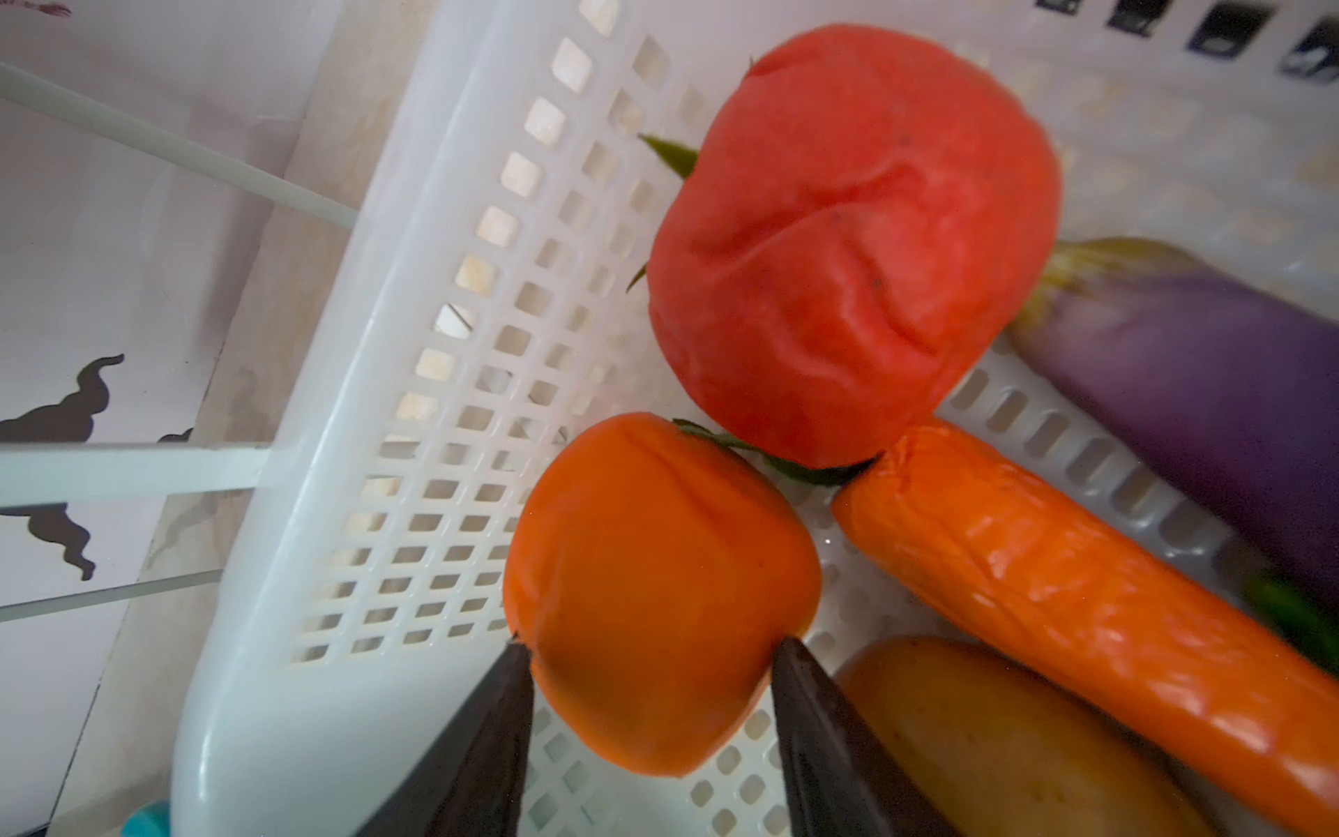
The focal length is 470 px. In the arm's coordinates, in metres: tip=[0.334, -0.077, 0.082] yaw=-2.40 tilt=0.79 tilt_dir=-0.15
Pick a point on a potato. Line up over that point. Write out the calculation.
Potato: at (999, 739)
Going straight down, the gripper lands at: (645, 665)
Gap right in the picture ~ 0.058 m
Gap up in the picture ~ -0.007 m
Picture right, in the arm's axes = (cos(yaw), sin(yaw)) = (cos(-2.40), sin(-2.40)) = (-0.737, -0.675)
Picture up, in the arm's axes = (-sin(yaw), cos(yaw)) = (0.675, -0.737)
Move = gap right * picture right + gap up * picture up = 0.058 * (-0.737, -0.675) + (-0.007) * (0.675, -0.737) = (-0.047, -0.034) m
Target = tip + move = (0.334, -0.077) + (-0.047, -0.034) = (0.287, -0.111) m
Distance to move = sqrt((-0.047)**2 + (-0.034)**2) = 0.058 m
Lined up already (within 0.02 m)? 0.058 >= 0.02, so no
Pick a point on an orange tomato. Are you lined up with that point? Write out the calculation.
Orange tomato: at (660, 579)
Going straight down, the gripper lands at: (645, 665)
Gap right in the picture ~ 0.008 m
Gap up in the picture ~ 0.018 m
Picture right, in the arm's axes = (cos(yaw), sin(yaw)) = (cos(-2.40), sin(-2.40)) = (-0.737, -0.675)
Picture up, in the arm's axes = (-sin(yaw), cos(yaw)) = (0.675, -0.737)
Move = gap right * picture right + gap up * picture up = 0.008 * (-0.737, -0.675) + 0.018 * (0.675, -0.737) = (0.006, -0.019) m
Target = tip + move = (0.334, -0.077) + (0.006, -0.019) = (0.340, -0.096) m
Distance to move = sqrt(0.006**2 + (-0.019)**2) = 0.01992 m
Lined up (within 0.02 m)? 0.01992 < 0.02, so yes
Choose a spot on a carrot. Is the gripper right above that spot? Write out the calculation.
Carrot: at (1072, 572)
Going straight down, the gripper lands at: (645, 665)
Gap right in the picture ~ 0.071 m
Gap up in the picture ~ 0.019 m
Picture right, in the arm's axes = (cos(yaw), sin(yaw)) = (cos(-2.40), sin(-2.40)) = (-0.737, -0.675)
Picture up, in the arm's axes = (-sin(yaw), cos(yaw)) = (0.675, -0.737)
Move = gap right * picture right + gap up * picture up = 0.071 * (-0.737, -0.675) + 0.019 * (0.675, -0.737) = (-0.040, -0.062) m
Target = tip + move = (0.334, -0.077) + (-0.040, -0.062) = (0.294, -0.139) m
Distance to move = sqrt((-0.040)**2 + (-0.062)**2) = 0.074 m
Lined up (within 0.02 m)? 0.074 >= 0.02, so no
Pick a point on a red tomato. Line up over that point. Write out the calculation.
Red tomato: at (849, 240)
Going straight down, the gripper lands at: (645, 665)
Gap right in the picture ~ 0.045 m
Gap up in the picture ~ 0.066 m
Picture right, in the arm's axes = (cos(yaw), sin(yaw)) = (cos(-2.40), sin(-2.40)) = (-0.737, -0.675)
Picture up, in the arm's axes = (-sin(yaw), cos(yaw)) = (0.675, -0.737)
Move = gap right * picture right + gap up * picture up = 0.045 * (-0.737, -0.675) + 0.066 * (0.675, -0.737) = (0.011, -0.079) m
Target = tip + move = (0.334, -0.077) + (0.011, -0.079) = (0.345, -0.156) m
Distance to move = sqrt(0.011**2 + (-0.079)**2) = 0.080 m
Lined up already (within 0.02 m)? 0.080 >= 0.02, so no
